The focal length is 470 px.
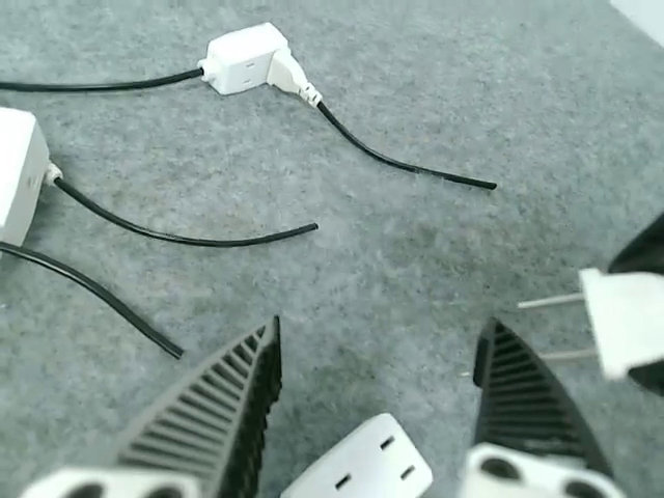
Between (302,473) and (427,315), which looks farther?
(427,315)

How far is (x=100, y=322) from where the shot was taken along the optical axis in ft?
0.616

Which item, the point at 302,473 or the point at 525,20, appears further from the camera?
the point at 525,20

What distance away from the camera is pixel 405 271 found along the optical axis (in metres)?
0.245

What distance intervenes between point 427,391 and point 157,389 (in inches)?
4.51

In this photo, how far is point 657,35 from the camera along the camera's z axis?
0.546 metres

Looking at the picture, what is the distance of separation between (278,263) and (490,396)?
0.501ft

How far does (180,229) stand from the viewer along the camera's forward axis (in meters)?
0.223

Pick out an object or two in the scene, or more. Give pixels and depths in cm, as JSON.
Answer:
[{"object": "white outlet socket", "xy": [358, 473], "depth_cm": 16.2}]

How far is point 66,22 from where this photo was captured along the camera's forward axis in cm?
28.9

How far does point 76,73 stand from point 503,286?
0.880ft

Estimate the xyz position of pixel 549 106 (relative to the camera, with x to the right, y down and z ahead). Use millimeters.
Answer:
(182, -120, 389)

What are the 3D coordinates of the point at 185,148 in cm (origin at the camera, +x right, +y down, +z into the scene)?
(-7.8, -5.5, 25.4)

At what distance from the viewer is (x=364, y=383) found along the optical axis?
20.4 centimetres

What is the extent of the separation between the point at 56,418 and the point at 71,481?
113 mm

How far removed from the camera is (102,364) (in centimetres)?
18.0

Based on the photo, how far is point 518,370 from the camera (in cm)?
9.2

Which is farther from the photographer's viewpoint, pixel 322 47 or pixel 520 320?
pixel 322 47
